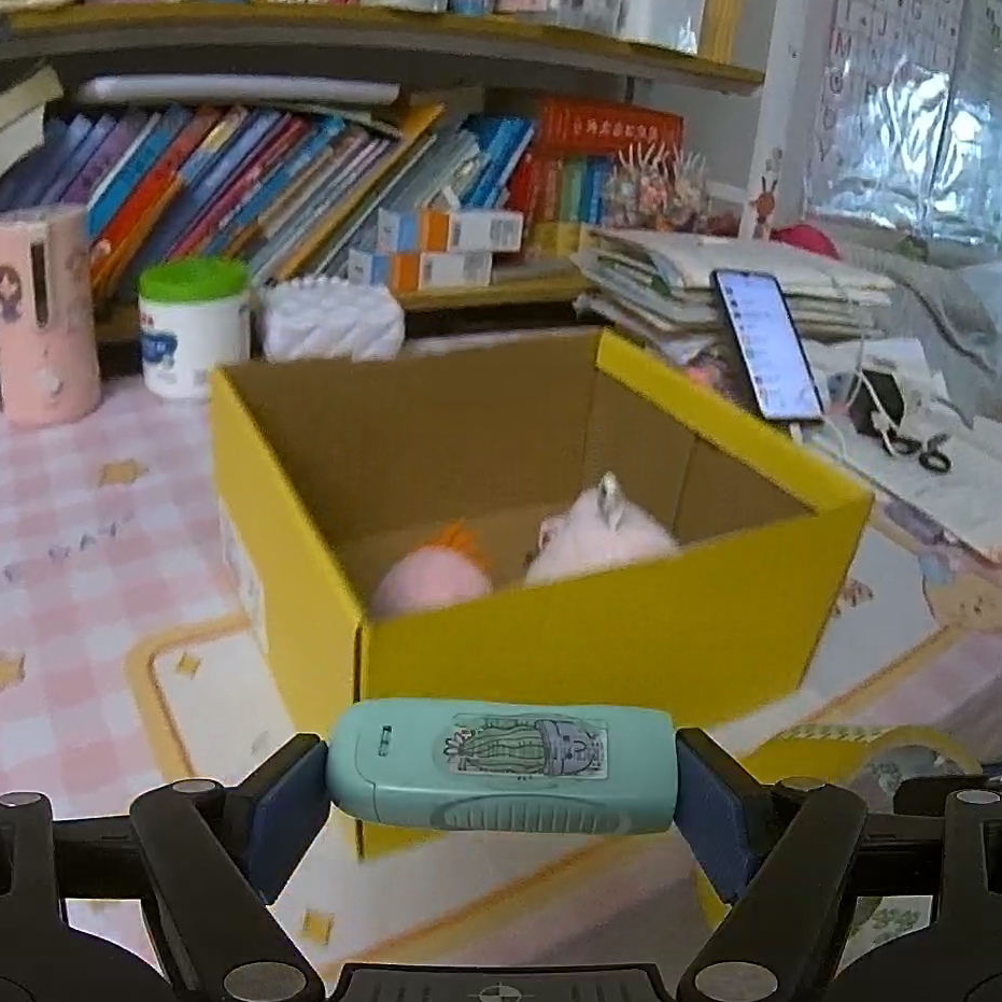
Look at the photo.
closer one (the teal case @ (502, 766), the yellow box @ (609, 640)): The teal case.
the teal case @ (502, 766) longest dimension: 59mm.
